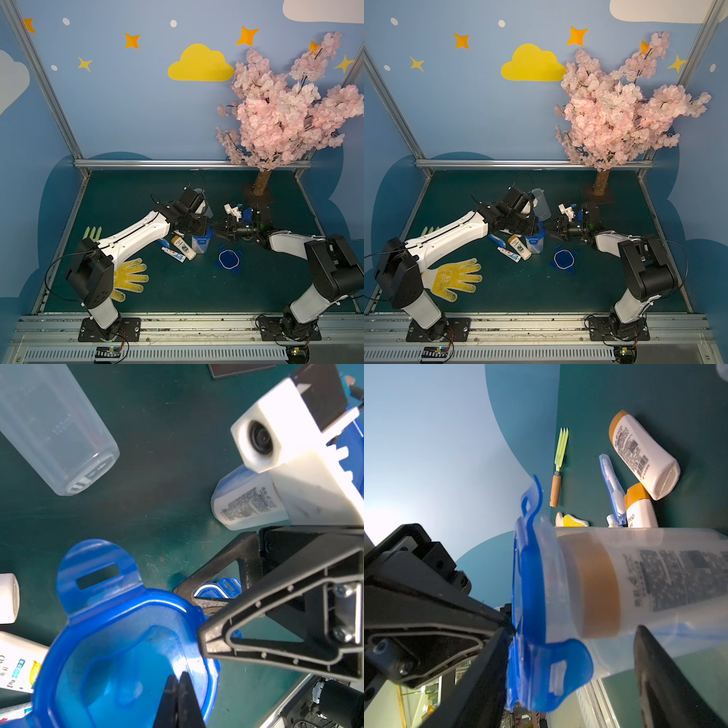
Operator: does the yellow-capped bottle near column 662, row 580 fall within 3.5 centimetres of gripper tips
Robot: No.
